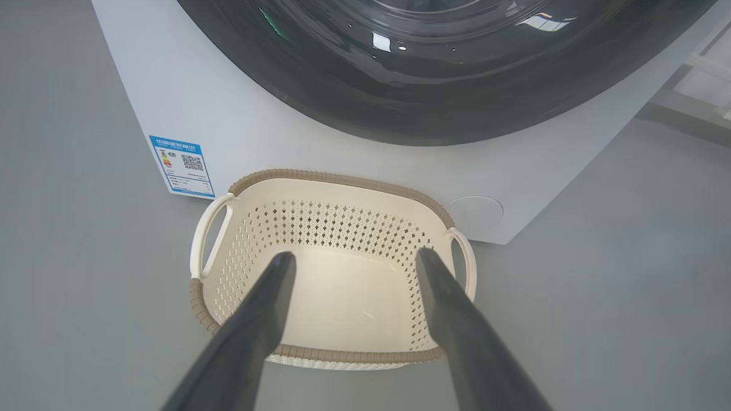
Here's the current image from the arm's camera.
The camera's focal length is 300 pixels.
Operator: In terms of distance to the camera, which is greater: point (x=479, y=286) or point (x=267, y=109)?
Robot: point (x=479, y=286)
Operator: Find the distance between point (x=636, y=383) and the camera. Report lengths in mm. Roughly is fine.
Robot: approximately 434 mm
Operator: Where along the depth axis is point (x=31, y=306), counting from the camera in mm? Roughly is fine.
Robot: approximately 342 mm
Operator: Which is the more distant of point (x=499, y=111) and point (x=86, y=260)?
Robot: point (x=86, y=260)
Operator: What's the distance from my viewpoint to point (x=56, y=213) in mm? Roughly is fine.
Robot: approximately 418 mm
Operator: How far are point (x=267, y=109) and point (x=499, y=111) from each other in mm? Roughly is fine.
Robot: approximately 245 mm
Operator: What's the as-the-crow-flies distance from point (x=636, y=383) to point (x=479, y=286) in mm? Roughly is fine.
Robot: approximately 268 mm
